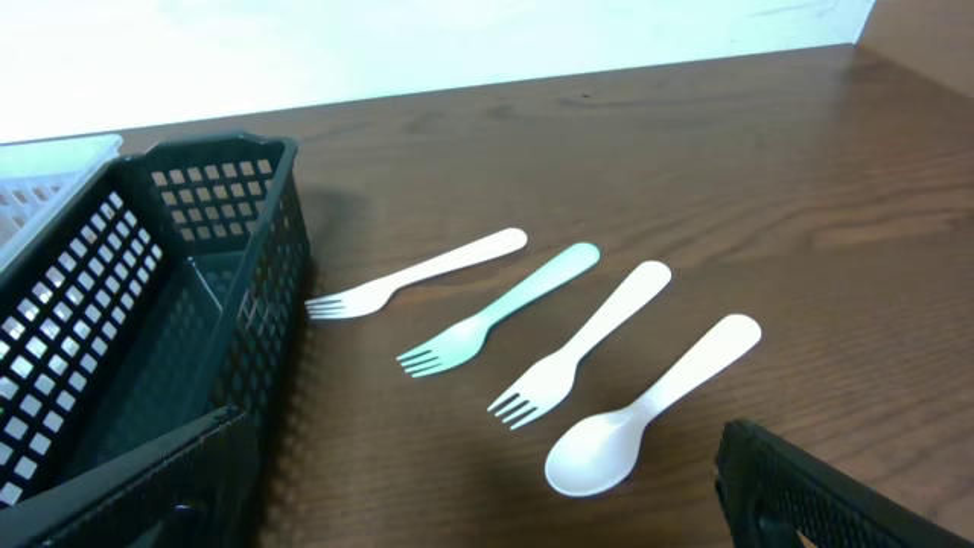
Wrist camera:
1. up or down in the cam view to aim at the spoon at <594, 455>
Down.
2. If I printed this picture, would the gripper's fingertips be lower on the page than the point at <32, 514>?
No.
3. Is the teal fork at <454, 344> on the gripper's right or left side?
Left.
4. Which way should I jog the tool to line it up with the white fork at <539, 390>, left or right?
Right.
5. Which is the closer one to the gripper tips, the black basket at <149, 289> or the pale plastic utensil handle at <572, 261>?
The pale plastic utensil handle.
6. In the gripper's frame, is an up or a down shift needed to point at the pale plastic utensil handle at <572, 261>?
Down.
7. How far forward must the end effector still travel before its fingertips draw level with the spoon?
Around 10.8 cm.
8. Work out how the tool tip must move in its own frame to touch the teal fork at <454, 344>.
Left 1.8 cm, then down 9.1 cm, then forward 17.9 cm.
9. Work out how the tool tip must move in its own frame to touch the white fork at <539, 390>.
Right 3.0 cm, then down 9.9 cm, then forward 14.6 cm.
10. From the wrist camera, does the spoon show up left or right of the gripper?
Right.
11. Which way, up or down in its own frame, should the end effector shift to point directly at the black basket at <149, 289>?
Down.
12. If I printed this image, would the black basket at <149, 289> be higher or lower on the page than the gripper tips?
Higher.
